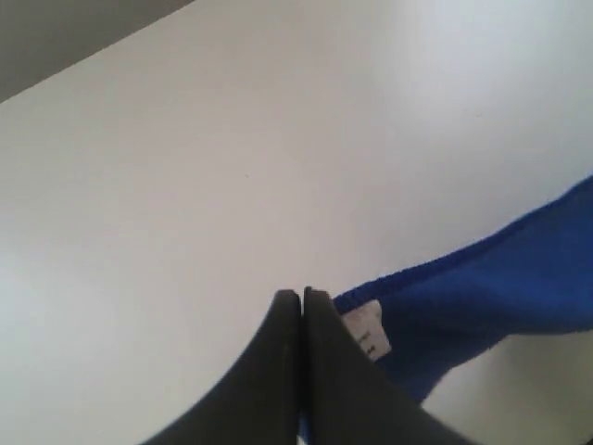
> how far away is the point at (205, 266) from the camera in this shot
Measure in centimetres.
around 51.0 cm
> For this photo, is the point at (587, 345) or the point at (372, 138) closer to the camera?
the point at (587, 345)
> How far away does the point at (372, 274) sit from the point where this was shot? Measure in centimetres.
around 47.5 cm
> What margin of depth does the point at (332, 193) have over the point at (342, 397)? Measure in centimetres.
around 46.0 cm
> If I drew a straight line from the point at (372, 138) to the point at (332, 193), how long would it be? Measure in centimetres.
around 8.9 cm
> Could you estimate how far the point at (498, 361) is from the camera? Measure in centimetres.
around 41.9 cm
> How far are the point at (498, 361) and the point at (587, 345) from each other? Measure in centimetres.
around 8.0 cm
